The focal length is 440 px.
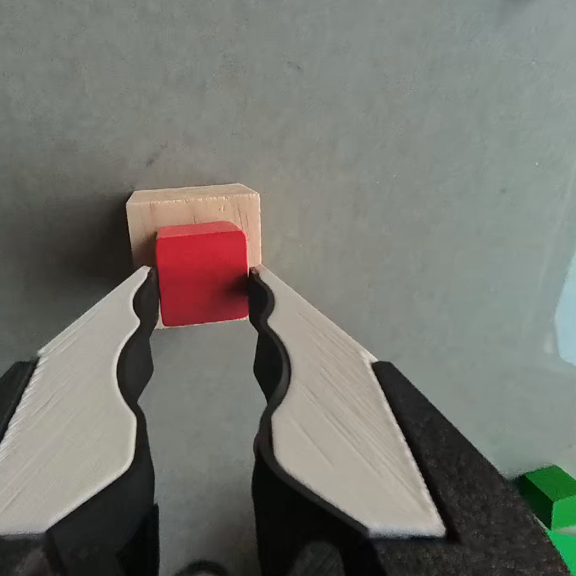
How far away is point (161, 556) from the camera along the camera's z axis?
27.0 centimetres

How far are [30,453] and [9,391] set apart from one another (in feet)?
0.057

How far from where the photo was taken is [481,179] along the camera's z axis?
24.8cm

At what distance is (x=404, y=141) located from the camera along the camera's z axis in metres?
0.231

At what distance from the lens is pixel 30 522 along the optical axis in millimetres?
56

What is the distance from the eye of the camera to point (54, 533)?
0.055 m

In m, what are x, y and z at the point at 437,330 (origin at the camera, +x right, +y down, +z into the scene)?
(0.081, 0.026, 0.270)

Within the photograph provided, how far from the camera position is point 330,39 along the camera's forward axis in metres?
0.208

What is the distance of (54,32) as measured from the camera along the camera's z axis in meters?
0.175

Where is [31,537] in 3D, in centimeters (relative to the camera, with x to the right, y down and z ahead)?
(-3.6, 3.5, 5.4)

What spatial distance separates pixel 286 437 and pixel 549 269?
246 mm

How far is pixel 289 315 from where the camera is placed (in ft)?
0.363

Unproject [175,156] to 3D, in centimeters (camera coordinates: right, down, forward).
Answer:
(-5.4, -6.1, 20.3)

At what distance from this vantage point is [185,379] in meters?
0.238
